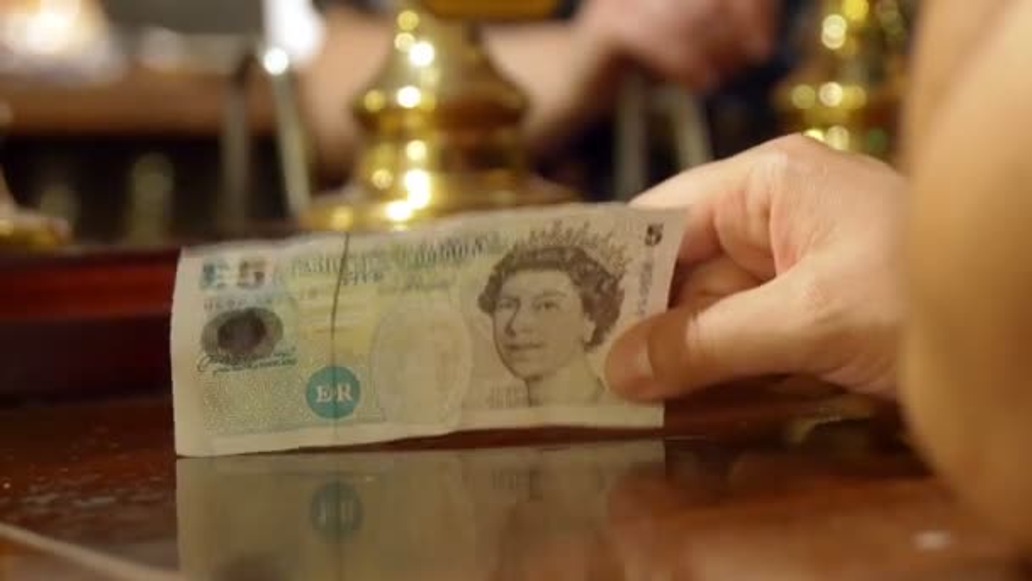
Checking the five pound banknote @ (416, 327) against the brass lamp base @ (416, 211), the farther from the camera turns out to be the brass lamp base.
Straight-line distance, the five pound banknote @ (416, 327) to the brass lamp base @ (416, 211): 18.6 centimetres.
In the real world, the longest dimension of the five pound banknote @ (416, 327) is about 13.3 centimetres.
